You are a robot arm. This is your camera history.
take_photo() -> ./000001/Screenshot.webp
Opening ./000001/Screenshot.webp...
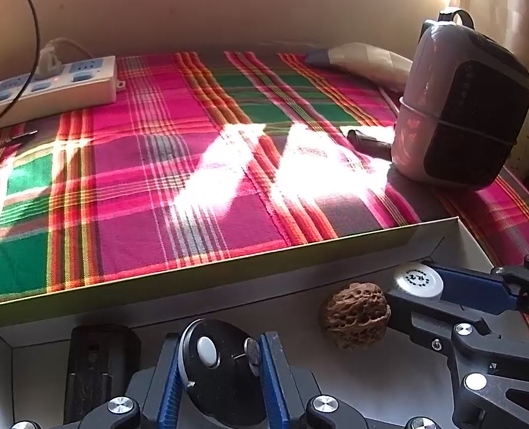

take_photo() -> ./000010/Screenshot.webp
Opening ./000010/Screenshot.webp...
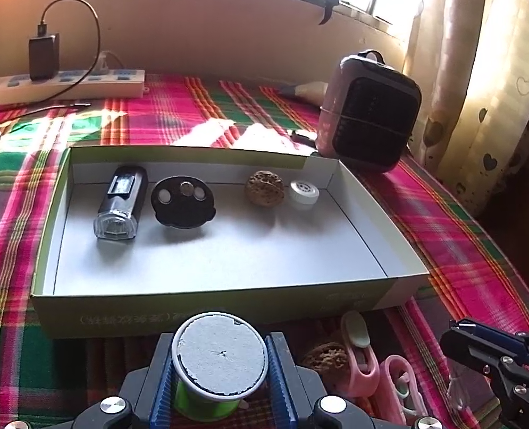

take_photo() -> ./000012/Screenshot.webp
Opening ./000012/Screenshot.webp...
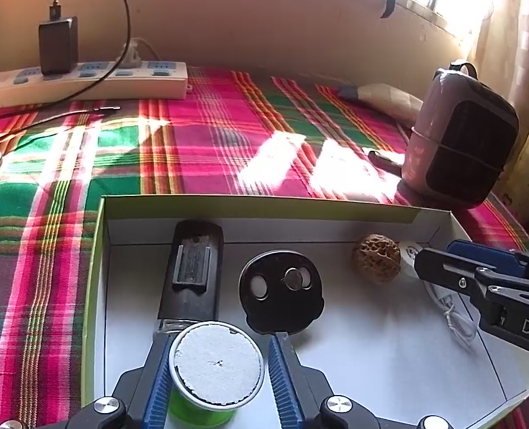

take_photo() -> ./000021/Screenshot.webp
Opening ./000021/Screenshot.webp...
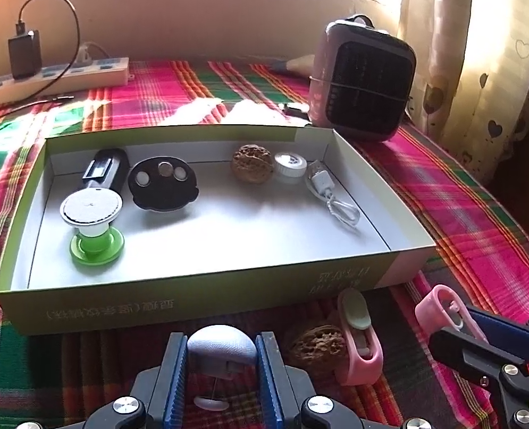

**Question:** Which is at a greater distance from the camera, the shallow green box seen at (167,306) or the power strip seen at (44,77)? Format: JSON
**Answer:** {"value": "power strip"}

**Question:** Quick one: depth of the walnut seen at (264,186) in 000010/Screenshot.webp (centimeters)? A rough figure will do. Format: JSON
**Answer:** {"value_cm": 26}

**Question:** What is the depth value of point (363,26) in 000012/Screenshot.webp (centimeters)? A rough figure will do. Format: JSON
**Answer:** {"value_cm": 49}

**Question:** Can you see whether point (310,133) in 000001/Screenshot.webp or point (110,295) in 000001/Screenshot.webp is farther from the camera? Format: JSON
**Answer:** {"value": "point (310,133) in 000001/Screenshot.webp"}

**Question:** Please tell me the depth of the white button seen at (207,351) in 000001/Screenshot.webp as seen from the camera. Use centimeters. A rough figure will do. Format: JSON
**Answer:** {"value_cm": 10}

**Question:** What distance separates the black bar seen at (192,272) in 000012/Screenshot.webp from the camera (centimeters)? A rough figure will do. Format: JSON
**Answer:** {"value_cm": 14}

